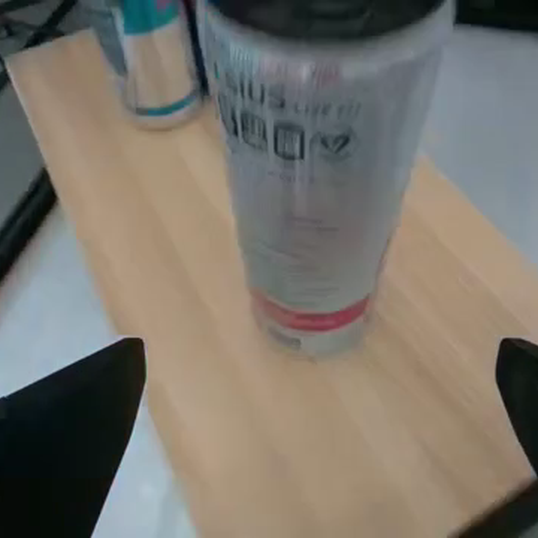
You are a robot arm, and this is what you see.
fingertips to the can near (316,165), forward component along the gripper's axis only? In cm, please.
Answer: 2.0cm
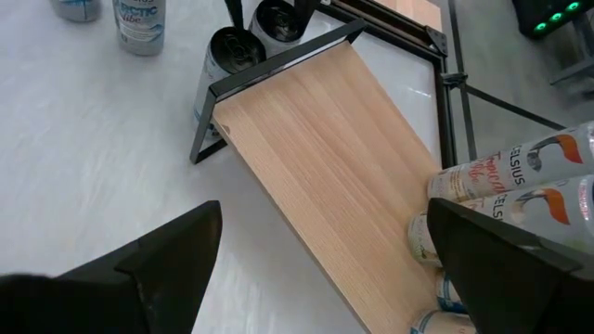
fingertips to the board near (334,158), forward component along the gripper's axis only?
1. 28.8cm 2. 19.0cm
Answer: 2. 19.0cm
